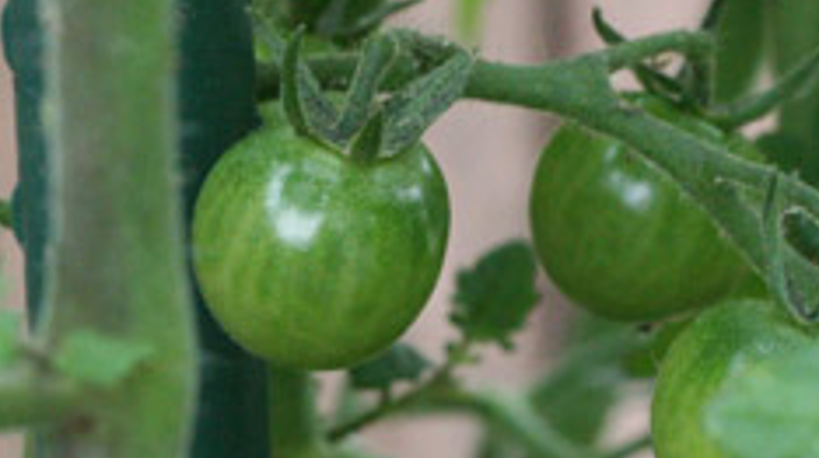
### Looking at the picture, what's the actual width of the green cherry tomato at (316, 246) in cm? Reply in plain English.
The green cherry tomato at (316, 246) measures 2.3 cm across.

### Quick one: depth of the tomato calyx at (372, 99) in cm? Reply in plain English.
From the look of it, the tomato calyx at (372, 99) is 30.1 cm from the camera.

